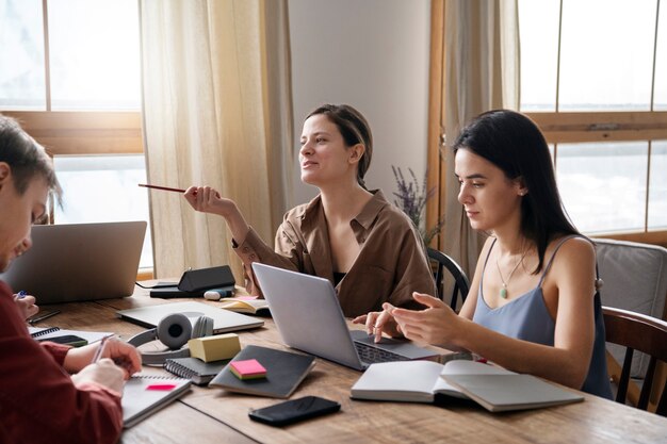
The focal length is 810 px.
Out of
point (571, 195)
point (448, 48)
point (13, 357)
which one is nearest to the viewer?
point (13, 357)

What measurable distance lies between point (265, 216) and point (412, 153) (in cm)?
91

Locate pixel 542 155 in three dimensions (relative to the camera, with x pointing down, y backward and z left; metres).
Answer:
(-0.14, -1.69, -0.44)

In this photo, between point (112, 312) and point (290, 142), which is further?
point (290, 142)

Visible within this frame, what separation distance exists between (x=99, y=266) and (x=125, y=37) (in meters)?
1.16

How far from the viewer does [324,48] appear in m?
3.36

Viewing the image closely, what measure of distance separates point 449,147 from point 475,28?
0.54 m

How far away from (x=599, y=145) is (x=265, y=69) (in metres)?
2.00

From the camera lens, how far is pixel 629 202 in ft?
14.5

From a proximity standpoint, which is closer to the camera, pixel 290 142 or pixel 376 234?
pixel 376 234

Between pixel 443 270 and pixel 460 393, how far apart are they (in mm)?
2449

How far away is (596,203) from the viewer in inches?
169

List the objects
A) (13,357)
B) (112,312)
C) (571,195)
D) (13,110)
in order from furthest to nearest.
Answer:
(571,195) > (13,110) > (112,312) > (13,357)

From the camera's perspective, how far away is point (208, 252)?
2926 millimetres

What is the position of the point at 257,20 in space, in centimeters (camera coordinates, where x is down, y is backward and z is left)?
(-74, -300, 28)

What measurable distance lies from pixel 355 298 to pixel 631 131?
2664mm

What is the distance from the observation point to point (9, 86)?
9.10 ft

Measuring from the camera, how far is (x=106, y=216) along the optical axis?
3.03m

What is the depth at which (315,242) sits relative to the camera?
2293 millimetres

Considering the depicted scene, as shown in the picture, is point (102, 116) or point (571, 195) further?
point (571, 195)

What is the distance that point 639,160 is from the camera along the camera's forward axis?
436 centimetres

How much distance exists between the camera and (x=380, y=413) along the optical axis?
3.98ft

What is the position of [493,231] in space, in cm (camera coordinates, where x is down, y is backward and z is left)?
(2, -181, -36)
